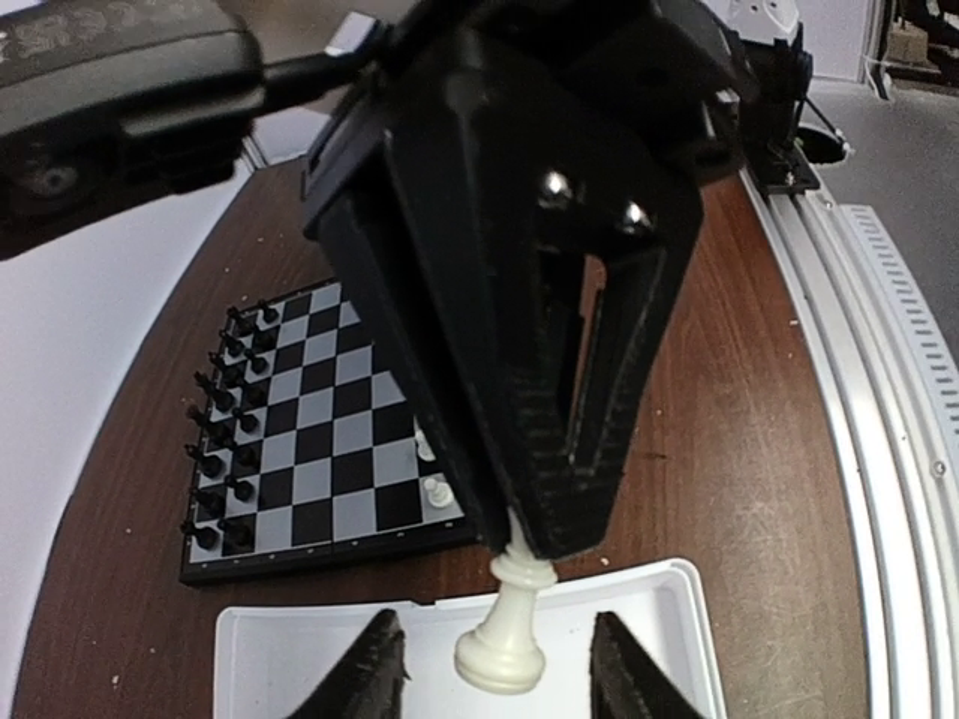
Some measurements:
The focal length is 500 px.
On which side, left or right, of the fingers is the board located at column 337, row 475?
left

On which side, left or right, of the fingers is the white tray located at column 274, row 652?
left

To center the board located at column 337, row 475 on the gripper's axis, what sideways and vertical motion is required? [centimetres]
11.1 cm to the left and 11.4 cm down

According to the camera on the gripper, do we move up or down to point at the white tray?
down

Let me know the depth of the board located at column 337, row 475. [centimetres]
33.2 cm

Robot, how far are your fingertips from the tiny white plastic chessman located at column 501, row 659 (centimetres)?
0.5 cm

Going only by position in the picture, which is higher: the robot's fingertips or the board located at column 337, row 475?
the board located at column 337, row 475

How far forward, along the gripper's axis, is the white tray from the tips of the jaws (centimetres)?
11.2 cm

